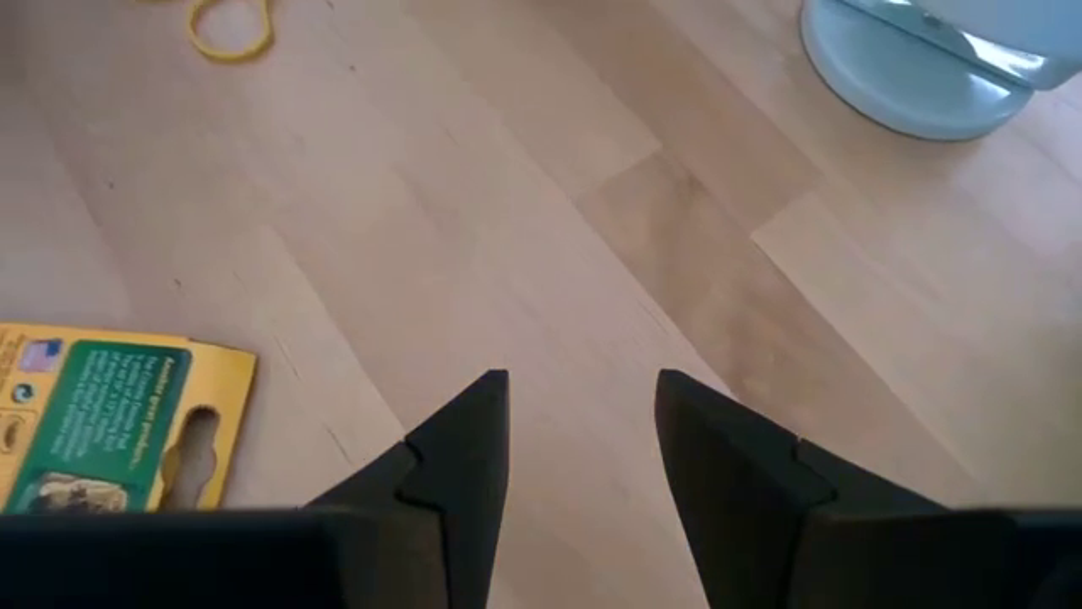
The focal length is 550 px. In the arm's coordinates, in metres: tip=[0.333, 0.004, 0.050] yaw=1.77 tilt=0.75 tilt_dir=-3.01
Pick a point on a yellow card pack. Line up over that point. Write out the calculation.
Yellow card pack: pixel (103, 389)
Where the gripper would land: (558, 444)
Offset right in the image: about -0.130 m
Offset up in the image: about 0.011 m
Image right, in the arm's axes = (cos(yaw), sin(yaw)) = (cos(1.77), sin(1.77)) = (-0.198, 0.980)
Image up, in the arm's axes = (-sin(yaw), cos(yaw)) = (-0.980, -0.198)
Move = offset right * image right + offset up * image up = -0.130 * (-0.198, 0.980) + 0.011 * (-0.980, -0.198) = (0.015, -0.130) m
Target = tip + move = (0.333, 0.004) + (0.015, -0.130) = (0.348, -0.126) m
Length of the move = sqrt(0.015^2 + (-0.130)^2) = 0.131 m
Lined up to begin with (within 0.02 m)? 0.131 >= 0.02, so no
